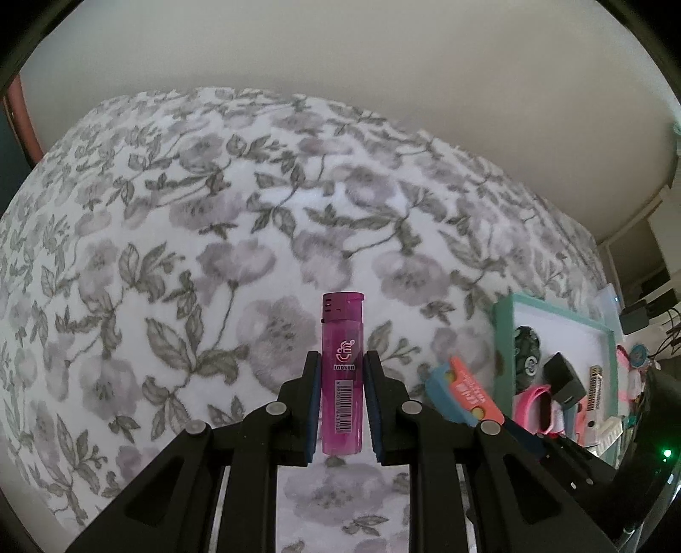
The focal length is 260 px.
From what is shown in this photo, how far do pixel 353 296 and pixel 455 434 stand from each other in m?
0.075

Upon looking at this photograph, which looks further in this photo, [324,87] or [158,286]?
[324,87]

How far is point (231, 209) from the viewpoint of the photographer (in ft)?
0.726

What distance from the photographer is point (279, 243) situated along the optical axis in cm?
22.3

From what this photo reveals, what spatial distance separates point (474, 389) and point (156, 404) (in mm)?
240

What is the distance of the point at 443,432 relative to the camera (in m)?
0.065

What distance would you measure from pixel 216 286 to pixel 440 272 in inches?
8.07

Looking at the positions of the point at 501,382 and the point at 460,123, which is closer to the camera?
the point at 501,382

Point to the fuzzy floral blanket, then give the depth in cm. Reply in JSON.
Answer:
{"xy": [170, 255], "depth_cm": 19.7}

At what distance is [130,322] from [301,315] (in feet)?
0.496

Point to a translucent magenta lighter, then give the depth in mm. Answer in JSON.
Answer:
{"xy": [342, 374], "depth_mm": 113}

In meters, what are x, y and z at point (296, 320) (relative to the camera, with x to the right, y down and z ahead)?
(-0.033, 0.022, 0.199)

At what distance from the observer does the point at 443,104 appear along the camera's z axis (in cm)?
32.9

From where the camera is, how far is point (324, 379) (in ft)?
0.375

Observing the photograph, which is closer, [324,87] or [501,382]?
[501,382]

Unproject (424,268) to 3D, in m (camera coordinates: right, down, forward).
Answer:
(0.081, -0.023, 0.240)

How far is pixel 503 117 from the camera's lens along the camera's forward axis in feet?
1.012

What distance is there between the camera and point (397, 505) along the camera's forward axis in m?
0.152

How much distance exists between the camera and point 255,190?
0.771 feet
